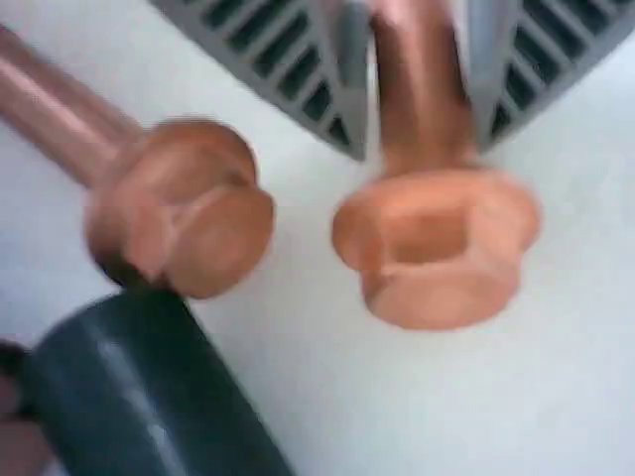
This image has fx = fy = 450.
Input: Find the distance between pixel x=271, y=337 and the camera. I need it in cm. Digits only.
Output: 15.0
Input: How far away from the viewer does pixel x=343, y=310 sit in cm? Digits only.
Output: 15.1
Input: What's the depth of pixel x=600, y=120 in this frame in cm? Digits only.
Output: 14.2
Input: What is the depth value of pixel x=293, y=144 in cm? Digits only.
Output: 13.2
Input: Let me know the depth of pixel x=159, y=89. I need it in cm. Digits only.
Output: 12.3
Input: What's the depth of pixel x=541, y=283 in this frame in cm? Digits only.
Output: 15.7
